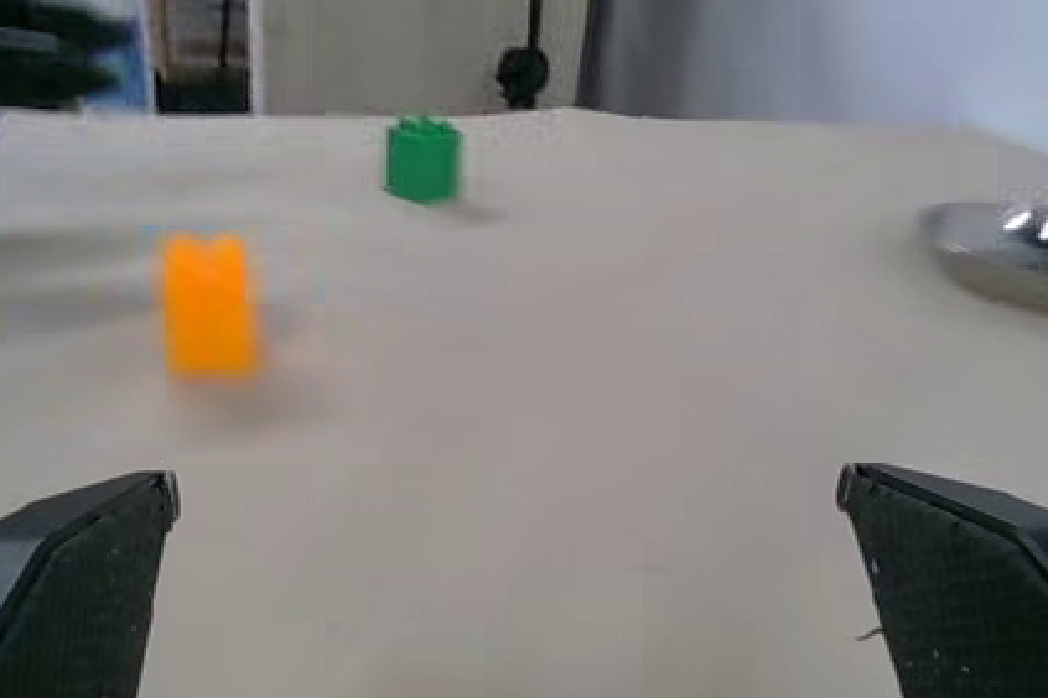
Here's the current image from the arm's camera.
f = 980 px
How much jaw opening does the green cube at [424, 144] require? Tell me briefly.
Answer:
The breadth of the green cube at [424, 144] is about 1.7 inches.
